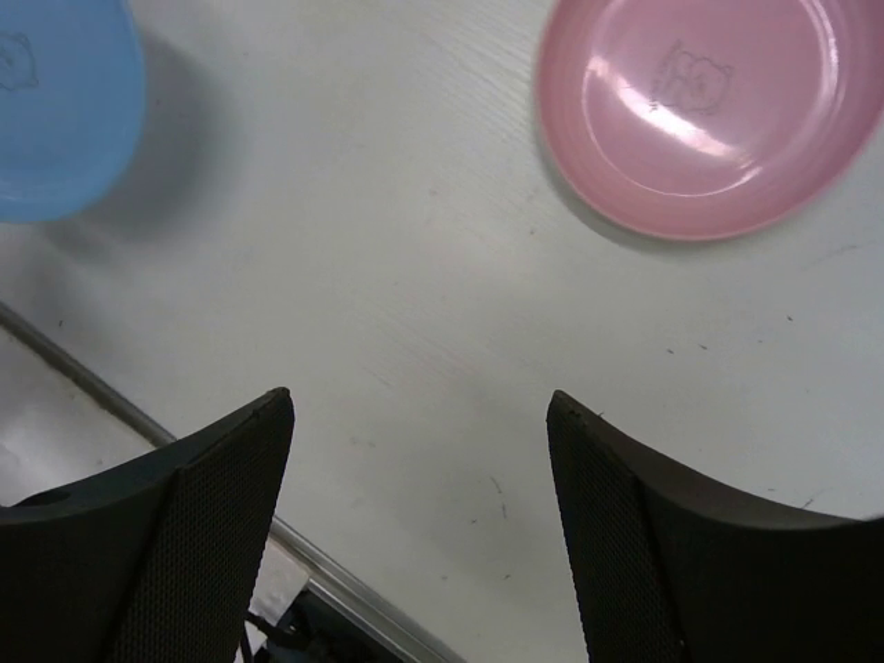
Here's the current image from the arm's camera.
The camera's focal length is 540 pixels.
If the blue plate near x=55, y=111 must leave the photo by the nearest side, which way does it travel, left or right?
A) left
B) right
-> A)
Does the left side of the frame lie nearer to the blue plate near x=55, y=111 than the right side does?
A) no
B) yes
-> B)
